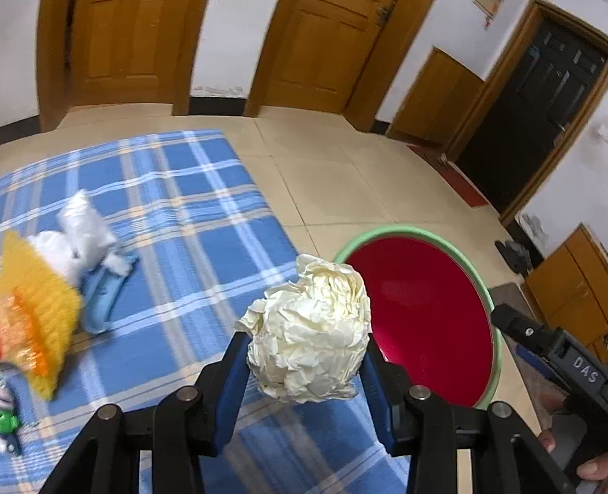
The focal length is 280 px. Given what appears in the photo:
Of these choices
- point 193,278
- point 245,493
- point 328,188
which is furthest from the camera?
point 328,188

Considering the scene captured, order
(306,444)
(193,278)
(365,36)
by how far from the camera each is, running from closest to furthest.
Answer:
(306,444), (193,278), (365,36)

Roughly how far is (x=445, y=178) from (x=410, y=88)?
2.543 ft

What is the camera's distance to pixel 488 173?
211.5 centimetres

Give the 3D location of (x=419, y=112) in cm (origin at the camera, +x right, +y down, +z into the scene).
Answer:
(95.0, -113.0, 202.5)

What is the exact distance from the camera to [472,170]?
2.281 meters

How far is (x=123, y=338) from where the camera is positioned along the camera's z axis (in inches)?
5.87

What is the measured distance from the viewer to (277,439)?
13.8cm

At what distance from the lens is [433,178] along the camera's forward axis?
192.2cm

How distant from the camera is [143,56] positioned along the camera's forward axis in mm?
1232

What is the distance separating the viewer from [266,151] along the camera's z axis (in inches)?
56.02

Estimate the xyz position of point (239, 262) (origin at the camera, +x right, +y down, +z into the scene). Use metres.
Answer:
(-0.051, 0.012, 0.218)

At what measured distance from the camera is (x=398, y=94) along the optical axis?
185.9 centimetres

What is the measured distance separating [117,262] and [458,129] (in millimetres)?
2793

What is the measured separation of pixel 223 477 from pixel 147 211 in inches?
8.45

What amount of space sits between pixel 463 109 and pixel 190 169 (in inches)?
103.95

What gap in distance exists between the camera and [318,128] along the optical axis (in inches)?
71.90

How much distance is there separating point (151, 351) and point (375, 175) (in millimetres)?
1631

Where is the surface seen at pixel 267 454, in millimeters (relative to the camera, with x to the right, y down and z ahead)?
(-22, 119, 130)

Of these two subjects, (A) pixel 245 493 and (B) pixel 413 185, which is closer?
(A) pixel 245 493

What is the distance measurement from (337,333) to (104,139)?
1610 millimetres

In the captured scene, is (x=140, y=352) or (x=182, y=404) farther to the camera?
(x=140, y=352)

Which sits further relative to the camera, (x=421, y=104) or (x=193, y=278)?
(x=421, y=104)
